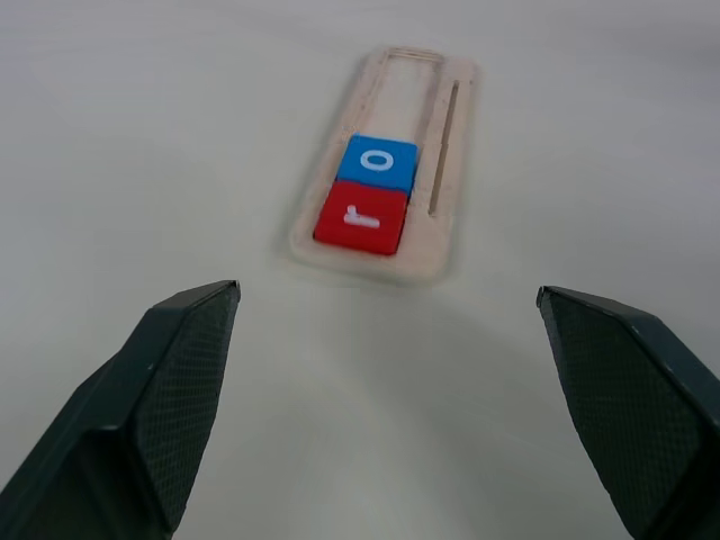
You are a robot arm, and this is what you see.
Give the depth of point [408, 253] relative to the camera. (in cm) 18.1 cm.
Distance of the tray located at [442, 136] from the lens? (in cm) 22.8 cm.
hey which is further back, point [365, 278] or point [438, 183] Point [438, 183].
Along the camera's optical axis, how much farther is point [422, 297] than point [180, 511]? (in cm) 9.7 cm.
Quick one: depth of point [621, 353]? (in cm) 7.2 cm.
